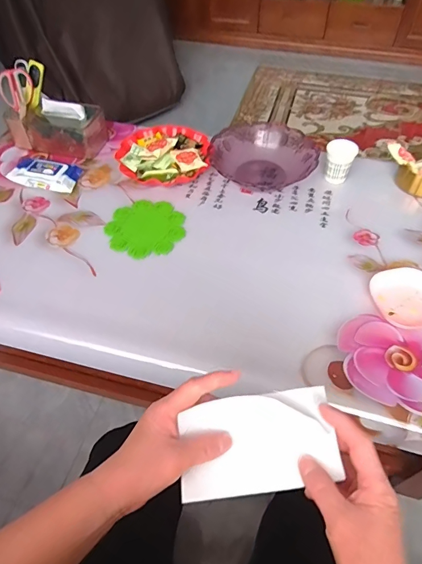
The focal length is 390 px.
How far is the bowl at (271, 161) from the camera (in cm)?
96.2
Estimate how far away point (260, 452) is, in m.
0.35
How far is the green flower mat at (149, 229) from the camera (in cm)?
84.8
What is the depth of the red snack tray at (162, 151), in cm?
97.7
